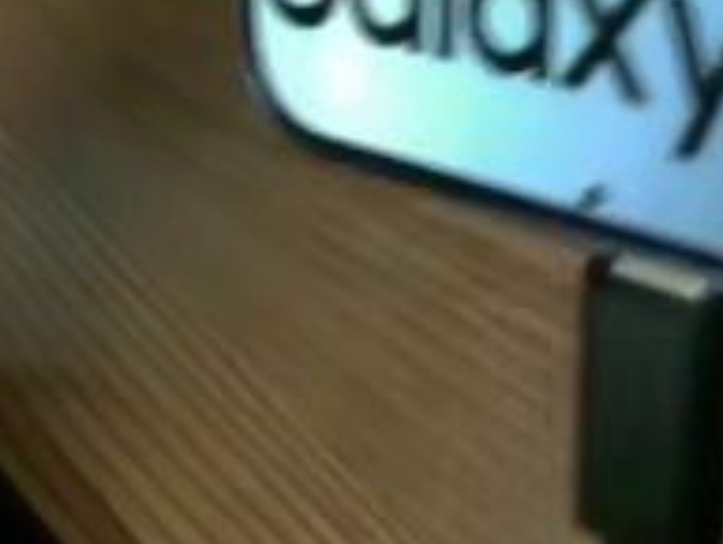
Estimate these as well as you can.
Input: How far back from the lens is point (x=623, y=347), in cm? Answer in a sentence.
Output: Its depth is about 7.9cm.
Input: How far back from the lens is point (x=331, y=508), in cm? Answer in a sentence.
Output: Its depth is about 31.9cm.
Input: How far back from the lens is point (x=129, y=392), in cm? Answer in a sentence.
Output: Its depth is about 37.2cm.
